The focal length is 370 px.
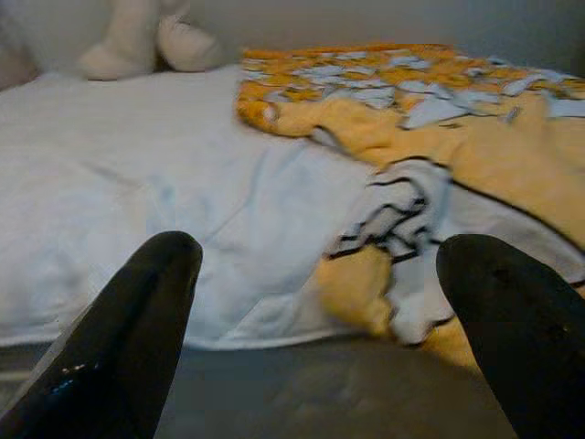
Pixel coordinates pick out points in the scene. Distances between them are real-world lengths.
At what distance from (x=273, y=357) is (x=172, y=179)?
0.910 ft

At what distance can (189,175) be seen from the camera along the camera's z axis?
50.4 centimetres

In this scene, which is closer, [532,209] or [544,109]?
[532,209]

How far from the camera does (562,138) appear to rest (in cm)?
49.9

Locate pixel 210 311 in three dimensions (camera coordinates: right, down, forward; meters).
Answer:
(-0.073, 0.084, 0.333)

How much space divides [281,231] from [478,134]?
0.786 ft

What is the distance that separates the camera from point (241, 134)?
0.63 meters

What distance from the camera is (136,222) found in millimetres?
407

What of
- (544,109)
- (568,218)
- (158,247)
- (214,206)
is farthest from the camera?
(544,109)

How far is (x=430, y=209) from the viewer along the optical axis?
0.36 m

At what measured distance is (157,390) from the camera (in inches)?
2.78

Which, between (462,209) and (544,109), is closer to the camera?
(462,209)

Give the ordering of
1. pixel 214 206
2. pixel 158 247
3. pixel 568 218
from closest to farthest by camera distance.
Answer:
pixel 158 247 → pixel 568 218 → pixel 214 206

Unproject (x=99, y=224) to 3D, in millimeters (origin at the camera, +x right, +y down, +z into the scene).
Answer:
(-211, 7, 407)

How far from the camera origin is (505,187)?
354mm

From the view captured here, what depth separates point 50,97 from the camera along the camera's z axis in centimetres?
97.3

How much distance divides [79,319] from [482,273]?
0.269 ft

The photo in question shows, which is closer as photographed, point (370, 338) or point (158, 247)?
point (158, 247)

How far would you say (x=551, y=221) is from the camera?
0.33m

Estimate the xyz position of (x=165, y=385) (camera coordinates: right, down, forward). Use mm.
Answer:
(-26, 34, 75)

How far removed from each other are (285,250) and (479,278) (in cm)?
28.7

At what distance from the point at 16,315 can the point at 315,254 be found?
10.95 inches

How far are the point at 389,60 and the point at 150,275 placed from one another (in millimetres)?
1197
